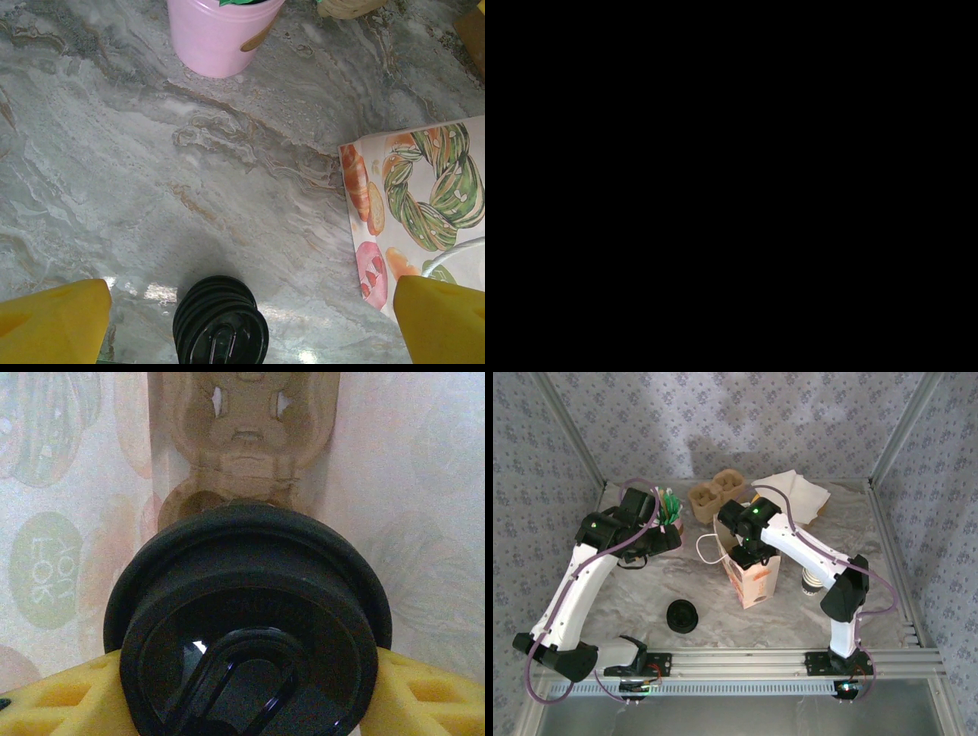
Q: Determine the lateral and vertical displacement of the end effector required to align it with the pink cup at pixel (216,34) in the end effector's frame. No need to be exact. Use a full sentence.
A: The lateral and vertical move bringing the gripper in line with the pink cup at pixel (216,34) is 3 cm left and 8 cm up.
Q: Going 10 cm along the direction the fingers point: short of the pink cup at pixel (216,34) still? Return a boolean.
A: true
